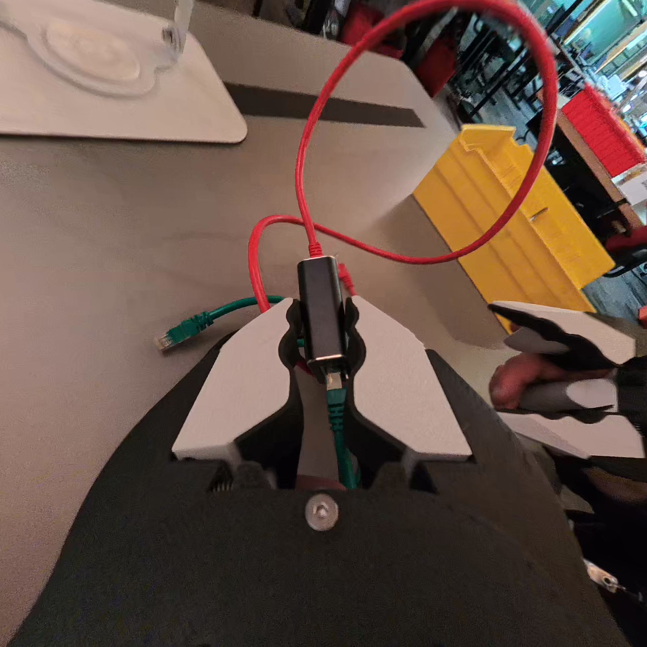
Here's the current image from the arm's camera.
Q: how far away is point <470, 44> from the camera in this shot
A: Estimated at 2993 mm.
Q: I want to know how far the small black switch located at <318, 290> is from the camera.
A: It's 137 mm away.
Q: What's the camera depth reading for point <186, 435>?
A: 66 mm or so.
